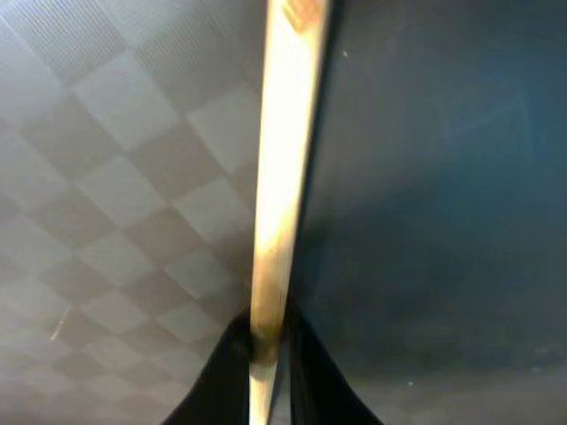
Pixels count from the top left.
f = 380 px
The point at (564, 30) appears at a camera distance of 6.0 centimetres.
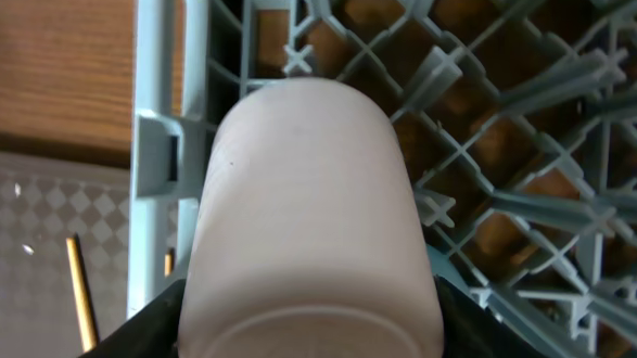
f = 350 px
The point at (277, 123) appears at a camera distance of 10.4 centimetres.
